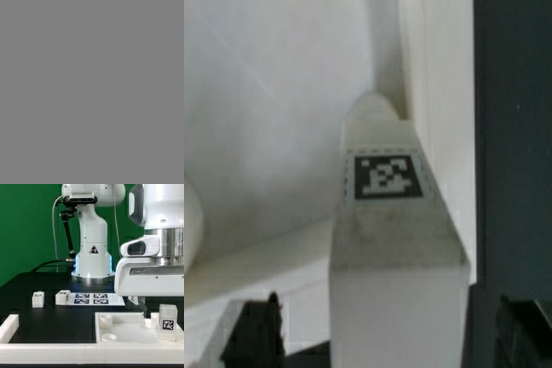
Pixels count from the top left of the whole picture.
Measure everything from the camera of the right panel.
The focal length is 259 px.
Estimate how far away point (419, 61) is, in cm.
11.3
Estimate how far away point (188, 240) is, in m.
0.136
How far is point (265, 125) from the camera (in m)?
0.140
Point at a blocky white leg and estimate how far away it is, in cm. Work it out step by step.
Pixel: (395, 247)
Edge pixels: (334, 230), (457, 230)
Apparent span = 457 − 334 = 123 px
Actual span ≈ 3.1 cm
Distance from the camera = focal length × actual span ÷ apparent span = 259 × 3.1 ÷ 123 = 6.5 cm
